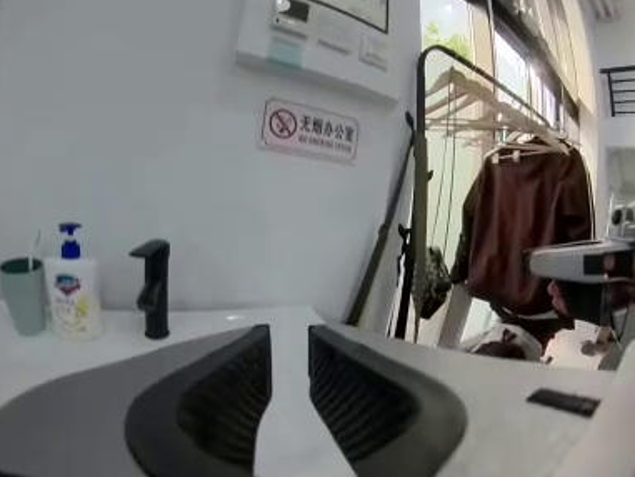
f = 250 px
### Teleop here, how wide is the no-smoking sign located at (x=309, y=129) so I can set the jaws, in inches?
4.5

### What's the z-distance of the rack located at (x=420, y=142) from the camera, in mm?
590

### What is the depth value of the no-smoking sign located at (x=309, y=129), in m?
0.579

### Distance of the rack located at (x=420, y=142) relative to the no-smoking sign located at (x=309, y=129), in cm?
29.0

